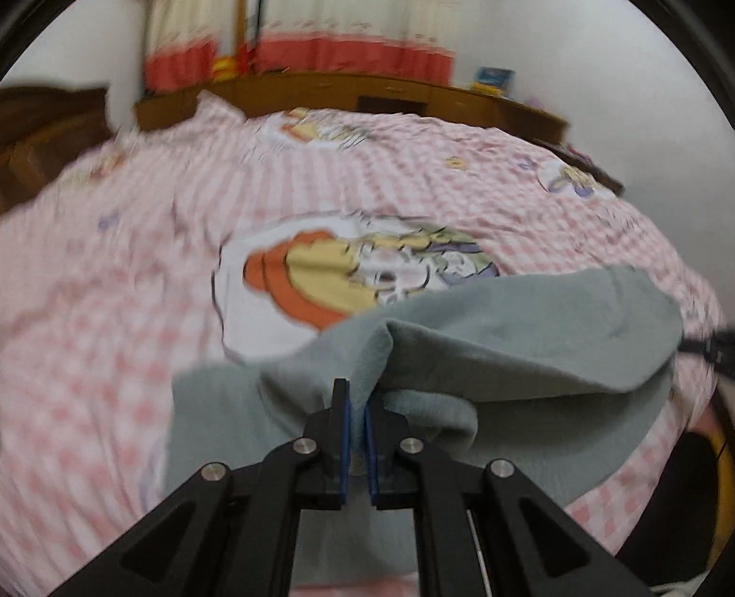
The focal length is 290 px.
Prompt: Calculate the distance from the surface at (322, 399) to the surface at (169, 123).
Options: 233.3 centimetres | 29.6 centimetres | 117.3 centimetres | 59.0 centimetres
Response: 233.3 centimetres

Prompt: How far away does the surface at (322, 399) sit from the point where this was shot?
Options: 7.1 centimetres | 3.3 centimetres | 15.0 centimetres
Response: 15.0 centimetres

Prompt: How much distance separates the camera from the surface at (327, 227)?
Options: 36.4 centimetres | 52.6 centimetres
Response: 36.4 centimetres

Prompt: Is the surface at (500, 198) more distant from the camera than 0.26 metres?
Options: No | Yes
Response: Yes

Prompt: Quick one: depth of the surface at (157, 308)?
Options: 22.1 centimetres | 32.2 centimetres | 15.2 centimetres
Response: 22.1 centimetres

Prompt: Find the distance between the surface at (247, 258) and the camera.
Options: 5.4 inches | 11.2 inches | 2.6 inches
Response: 11.2 inches

